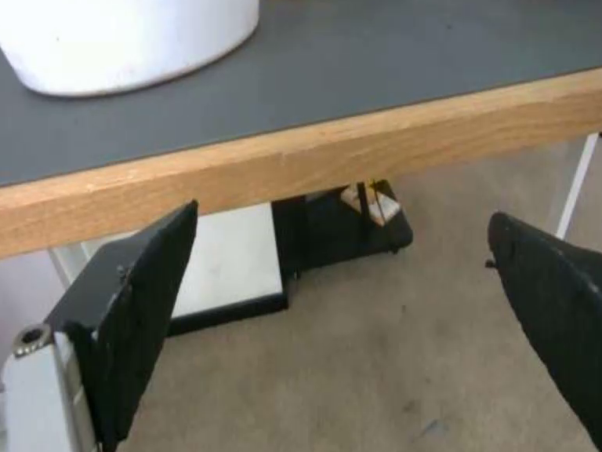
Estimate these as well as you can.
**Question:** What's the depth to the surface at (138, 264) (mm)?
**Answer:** around 95 mm

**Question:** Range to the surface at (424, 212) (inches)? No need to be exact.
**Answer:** around 54 in

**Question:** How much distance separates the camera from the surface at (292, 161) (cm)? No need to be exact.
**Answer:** around 21 cm

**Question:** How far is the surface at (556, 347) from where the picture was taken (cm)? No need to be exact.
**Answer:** around 9 cm

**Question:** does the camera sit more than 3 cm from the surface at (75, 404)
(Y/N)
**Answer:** Y

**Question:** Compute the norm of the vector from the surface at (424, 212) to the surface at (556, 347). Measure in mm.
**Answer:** around 1338 mm

